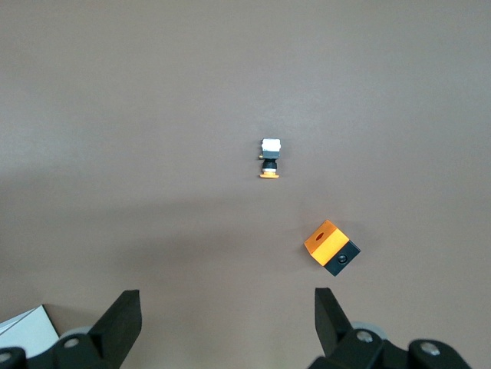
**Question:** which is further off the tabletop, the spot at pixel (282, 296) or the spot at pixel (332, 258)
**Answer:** The spot at pixel (332, 258)

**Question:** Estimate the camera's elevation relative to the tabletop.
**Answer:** 61.2 centimetres

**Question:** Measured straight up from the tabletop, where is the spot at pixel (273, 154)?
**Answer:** 2.8 centimetres

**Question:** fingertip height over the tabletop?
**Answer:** 45.7 centimetres

